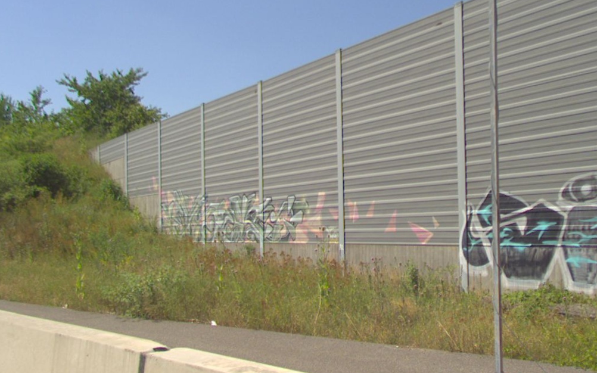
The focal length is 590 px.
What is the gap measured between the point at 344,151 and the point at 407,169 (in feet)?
7.68

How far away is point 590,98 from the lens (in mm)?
10163

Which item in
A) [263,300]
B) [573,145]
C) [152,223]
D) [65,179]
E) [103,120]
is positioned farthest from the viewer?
[103,120]

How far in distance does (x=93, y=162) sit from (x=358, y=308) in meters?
25.3

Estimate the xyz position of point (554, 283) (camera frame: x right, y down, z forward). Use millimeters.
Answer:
(4643, 1707, 10521)

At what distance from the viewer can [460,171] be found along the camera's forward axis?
12375 millimetres

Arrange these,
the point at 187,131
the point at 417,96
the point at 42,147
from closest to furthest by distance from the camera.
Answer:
the point at 417,96 < the point at 187,131 < the point at 42,147

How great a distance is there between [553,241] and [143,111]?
35.0 meters

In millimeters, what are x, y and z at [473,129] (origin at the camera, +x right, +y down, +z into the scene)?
(3618, -1135, 12156)

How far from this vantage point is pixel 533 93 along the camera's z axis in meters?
11.1

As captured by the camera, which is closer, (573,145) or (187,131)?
(573,145)

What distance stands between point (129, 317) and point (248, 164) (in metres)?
9.67

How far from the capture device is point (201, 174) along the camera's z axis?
2218cm

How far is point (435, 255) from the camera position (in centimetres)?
1286

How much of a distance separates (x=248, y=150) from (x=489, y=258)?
32.6 ft

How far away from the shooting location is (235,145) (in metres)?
20.3

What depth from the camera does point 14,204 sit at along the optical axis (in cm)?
2431

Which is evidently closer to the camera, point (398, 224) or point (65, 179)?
point (398, 224)

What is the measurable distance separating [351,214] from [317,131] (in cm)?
264

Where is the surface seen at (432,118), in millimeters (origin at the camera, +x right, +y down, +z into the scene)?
(2955, -1440, 13101)

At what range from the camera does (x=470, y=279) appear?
1205cm

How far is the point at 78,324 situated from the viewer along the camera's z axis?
9.86 meters
